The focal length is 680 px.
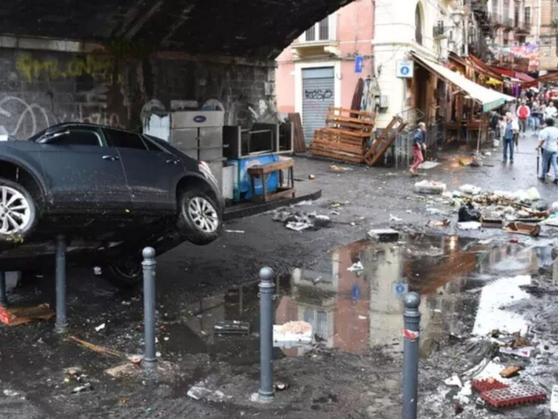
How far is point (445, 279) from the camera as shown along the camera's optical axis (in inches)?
378

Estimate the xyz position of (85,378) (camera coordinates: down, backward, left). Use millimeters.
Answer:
(1501, -5998, 1712)

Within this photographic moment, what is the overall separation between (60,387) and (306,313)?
3.11 m

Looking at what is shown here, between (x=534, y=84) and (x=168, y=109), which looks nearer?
(x=168, y=109)

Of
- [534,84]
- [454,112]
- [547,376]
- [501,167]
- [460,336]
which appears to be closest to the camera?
[547,376]

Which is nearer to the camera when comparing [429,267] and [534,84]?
[429,267]

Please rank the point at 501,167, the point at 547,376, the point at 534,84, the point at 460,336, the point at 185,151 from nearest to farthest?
the point at 547,376 → the point at 460,336 → the point at 185,151 → the point at 501,167 → the point at 534,84

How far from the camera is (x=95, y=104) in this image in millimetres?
11978

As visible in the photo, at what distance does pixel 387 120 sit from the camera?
2637 centimetres

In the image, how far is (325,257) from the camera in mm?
11007

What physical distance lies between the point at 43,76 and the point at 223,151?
4.54 metres

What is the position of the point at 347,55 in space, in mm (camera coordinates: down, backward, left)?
(-6023, -26821, -2680)

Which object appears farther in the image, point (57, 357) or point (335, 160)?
point (335, 160)

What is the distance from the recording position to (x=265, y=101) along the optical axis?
16.5 meters

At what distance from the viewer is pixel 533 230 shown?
12699 millimetres

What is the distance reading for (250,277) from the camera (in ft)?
31.7

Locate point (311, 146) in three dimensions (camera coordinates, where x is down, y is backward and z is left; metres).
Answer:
(-2.31, -25.16, -1.20)

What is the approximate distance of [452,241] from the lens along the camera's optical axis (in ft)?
40.3

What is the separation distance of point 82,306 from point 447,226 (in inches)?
313

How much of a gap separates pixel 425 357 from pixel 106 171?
13.3 ft

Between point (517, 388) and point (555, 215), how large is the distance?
943 centimetres

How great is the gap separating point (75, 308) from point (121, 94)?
18.0 ft

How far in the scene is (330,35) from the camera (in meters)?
26.9
